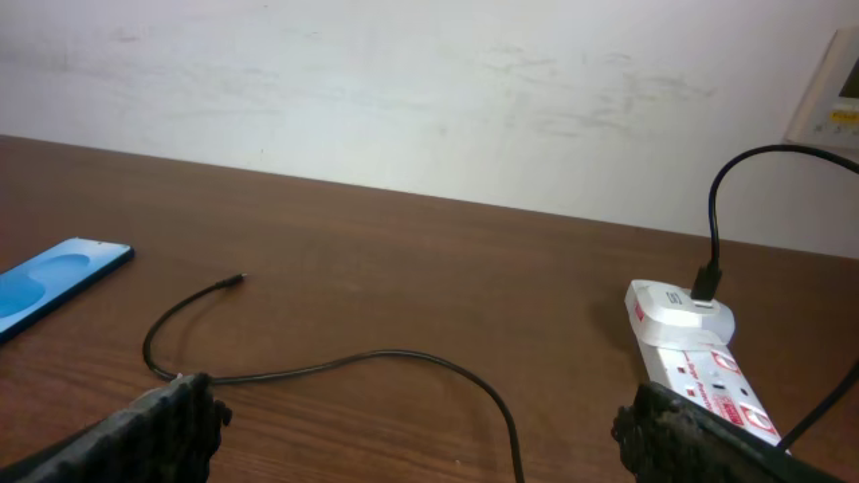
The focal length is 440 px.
Q: Tracing a straight line with your finger from the white adapter seen at [681, 326] toward the phone seen at [46, 281], do you move right or left?
A: left
Q: Where should a highlight box go to cover the white adapter seen at [681, 326], right or left?
A: right
